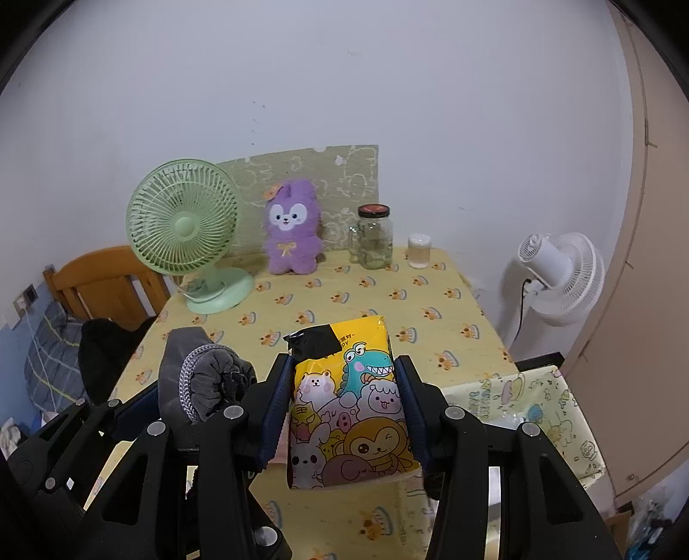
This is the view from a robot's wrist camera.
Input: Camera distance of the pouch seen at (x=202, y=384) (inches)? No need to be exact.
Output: Close to 4 inches.
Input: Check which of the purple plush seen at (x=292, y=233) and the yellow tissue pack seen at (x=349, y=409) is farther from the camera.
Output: Farther: the purple plush
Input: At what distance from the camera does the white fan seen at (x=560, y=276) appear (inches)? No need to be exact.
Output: That's 21 inches.
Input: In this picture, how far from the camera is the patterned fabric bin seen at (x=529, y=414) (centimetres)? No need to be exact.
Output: The camera is 25 centimetres from the patterned fabric bin seen at (x=529, y=414).
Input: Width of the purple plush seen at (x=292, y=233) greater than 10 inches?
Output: No.
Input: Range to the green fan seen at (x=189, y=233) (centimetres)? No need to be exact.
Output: About 39 centimetres.
